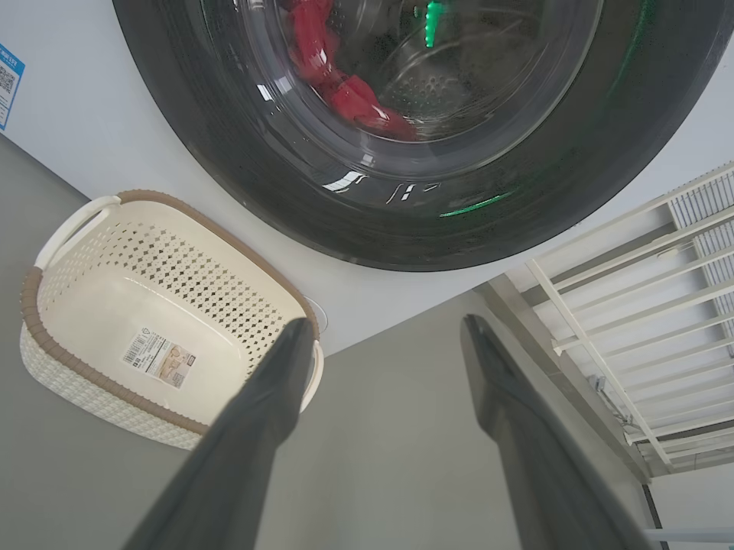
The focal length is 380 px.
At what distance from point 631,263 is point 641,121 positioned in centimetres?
141.9

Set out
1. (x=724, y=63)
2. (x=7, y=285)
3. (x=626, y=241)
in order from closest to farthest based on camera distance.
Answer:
(x=724, y=63) < (x=7, y=285) < (x=626, y=241)

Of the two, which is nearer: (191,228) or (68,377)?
(68,377)

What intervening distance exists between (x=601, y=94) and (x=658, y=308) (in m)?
1.649

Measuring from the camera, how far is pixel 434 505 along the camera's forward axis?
2.368ft

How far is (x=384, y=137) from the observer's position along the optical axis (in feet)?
1.390

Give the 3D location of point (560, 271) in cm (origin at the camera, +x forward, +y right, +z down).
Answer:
(153.0, 81.6, -1.2)

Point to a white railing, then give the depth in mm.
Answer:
[699,306], 1509 mm

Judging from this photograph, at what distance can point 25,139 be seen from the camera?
427 mm

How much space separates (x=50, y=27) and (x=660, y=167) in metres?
0.593

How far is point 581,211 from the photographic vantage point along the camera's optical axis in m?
0.342

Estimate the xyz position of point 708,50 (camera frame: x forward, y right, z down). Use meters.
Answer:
(0.245, 0.248, -0.164)

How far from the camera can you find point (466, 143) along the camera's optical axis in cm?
38.3

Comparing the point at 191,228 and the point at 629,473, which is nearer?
the point at 191,228

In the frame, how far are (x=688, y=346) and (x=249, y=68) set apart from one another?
7.133ft

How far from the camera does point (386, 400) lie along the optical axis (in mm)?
757

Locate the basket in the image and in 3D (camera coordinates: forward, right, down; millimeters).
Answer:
(30, 306), at (294, -260, 25)

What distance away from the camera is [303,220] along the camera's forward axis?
0.396 meters

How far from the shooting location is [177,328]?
0.509 meters
